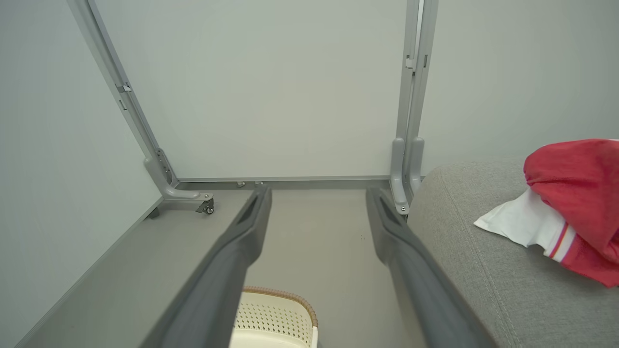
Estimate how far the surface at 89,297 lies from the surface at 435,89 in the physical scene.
1.251 m
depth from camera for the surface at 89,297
0.698 m
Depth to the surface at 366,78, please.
0.739 m
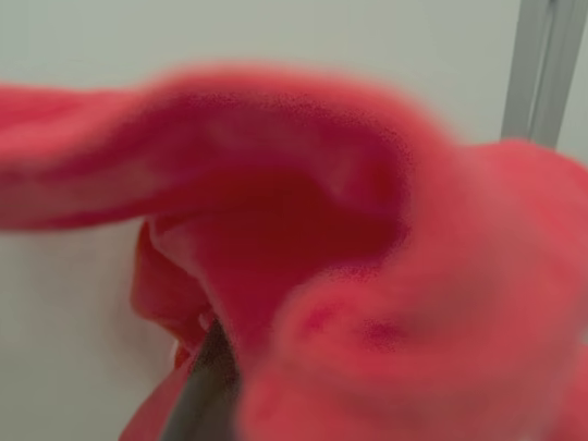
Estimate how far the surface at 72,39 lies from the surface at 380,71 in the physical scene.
0.442 m
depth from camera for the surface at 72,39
0.758 m
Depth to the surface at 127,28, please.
0.741 m
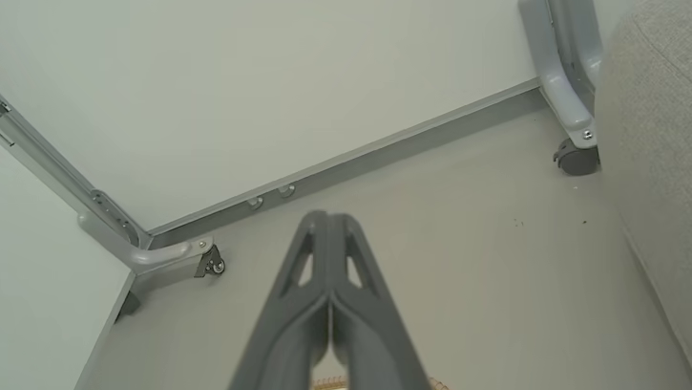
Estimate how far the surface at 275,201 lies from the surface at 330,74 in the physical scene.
0.372 m
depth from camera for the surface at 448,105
0.887 m
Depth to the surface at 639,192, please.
0.406 m
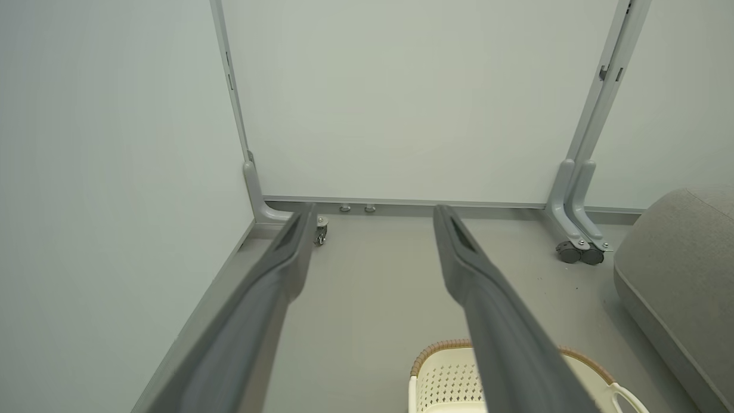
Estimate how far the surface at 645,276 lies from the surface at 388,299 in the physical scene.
0.530 m
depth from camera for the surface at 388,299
0.711 m
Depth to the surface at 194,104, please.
0.542 m
